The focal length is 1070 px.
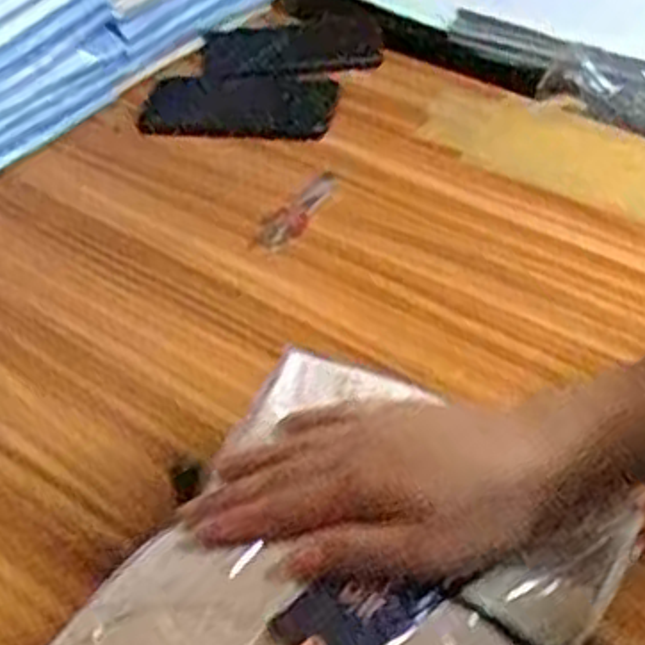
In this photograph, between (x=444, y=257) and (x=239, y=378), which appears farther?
(x=444, y=257)

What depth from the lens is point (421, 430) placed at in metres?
0.533

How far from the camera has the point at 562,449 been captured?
0.502 m

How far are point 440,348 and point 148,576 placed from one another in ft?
0.995

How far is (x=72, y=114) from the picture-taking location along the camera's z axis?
3.157 feet

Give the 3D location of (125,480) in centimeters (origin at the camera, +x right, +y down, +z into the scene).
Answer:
(-12.5, 10.0, 68.2)

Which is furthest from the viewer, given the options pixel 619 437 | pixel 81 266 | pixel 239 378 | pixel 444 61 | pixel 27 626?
pixel 444 61

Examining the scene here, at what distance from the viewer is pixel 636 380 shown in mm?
506

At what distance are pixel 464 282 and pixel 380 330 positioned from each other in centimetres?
8.2

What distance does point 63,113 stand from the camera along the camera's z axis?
0.955m

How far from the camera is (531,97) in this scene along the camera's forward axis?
93.4 centimetres

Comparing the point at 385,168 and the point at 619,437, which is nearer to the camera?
the point at 619,437

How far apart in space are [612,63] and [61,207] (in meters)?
0.479

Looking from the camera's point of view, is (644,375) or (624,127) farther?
(624,127)

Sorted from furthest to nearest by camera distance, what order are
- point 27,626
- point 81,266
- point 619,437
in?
1. point 81,266
2. point 27,626
3. point 619,437

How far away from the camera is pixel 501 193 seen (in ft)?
2.837

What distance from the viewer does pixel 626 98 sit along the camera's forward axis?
35.54 inches

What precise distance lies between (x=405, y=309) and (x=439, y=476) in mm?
283

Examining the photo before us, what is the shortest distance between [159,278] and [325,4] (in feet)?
1.414

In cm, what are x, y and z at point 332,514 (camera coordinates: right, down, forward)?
(0.5, 9.1, 51.2)

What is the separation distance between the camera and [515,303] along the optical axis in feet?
2.549

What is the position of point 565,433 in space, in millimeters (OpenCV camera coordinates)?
(115, 52, 503)

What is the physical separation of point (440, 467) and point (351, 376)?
116 millimetres
